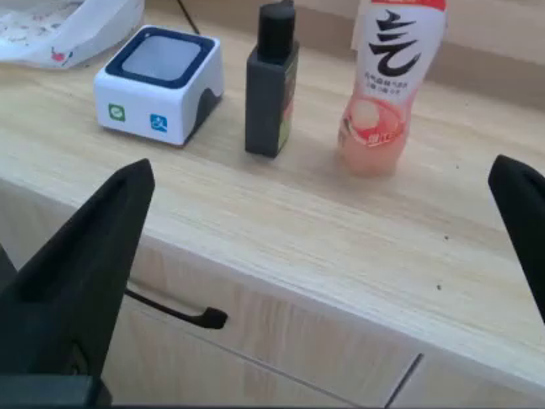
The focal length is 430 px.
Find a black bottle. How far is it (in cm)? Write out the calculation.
Position in the image: (272, 63)
Edge pixels: (263, 155), (278, 3)
Size in the image = √((278 − 263)² + (155 − 3)²) = 153 px
Real size ≈ 14.3 cm
Distance from the camera = focal length × real size / size in the image = 430 × 14.3 / 153 = 40.2 cm
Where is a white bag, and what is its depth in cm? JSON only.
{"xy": [33, 8], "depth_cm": 63.0}
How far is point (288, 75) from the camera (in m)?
0.389
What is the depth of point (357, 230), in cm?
38.4
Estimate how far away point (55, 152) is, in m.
0.427
